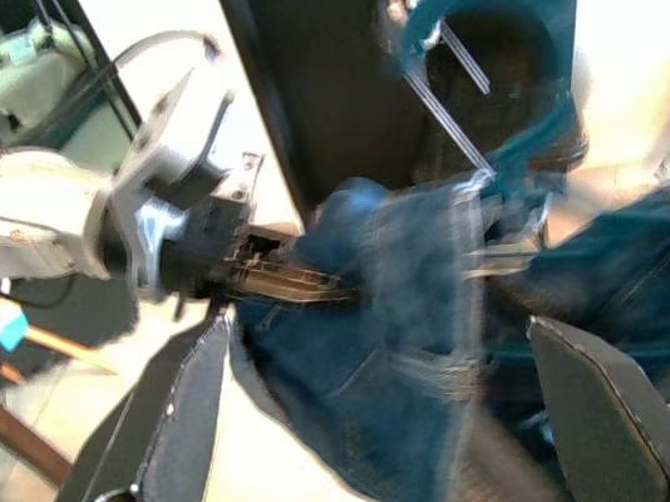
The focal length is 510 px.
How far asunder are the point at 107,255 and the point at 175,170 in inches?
3.18

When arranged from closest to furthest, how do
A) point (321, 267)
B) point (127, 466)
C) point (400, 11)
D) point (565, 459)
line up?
point (127, 466) < point (565, 459) < point (321, 267) < point (400, 11)

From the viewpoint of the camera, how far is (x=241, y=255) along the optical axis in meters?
0.272

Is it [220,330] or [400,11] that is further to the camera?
[400,11]

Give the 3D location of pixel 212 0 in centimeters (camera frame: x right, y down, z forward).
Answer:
(-25.8, -52.9, 108.3)

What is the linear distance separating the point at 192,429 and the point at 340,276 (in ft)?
0.535

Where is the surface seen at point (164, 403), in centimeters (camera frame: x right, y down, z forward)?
(-2.6, 2.3, 7.7)

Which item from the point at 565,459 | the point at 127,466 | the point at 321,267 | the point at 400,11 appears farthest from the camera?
the point at 400,11

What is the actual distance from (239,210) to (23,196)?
11.1 cm

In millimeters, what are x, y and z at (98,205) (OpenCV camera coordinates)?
(-119, -23, 255)

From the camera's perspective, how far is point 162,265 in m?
0.268

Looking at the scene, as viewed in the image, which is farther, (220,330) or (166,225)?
(166,225)

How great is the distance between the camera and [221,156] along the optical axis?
0.735 ft

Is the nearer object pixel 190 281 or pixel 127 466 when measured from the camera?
pixel 127 466

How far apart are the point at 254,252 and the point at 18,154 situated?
0.145m

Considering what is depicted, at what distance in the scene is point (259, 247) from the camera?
10.88 inches

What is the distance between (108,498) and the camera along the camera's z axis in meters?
0.064

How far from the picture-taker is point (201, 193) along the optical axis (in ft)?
0.774

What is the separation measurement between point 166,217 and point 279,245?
6.0cm

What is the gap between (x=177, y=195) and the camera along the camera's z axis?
0.771 ft

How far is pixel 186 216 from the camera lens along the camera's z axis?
10.75 inches

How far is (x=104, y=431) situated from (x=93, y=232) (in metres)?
0.209

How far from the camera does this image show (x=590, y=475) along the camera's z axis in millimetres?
84
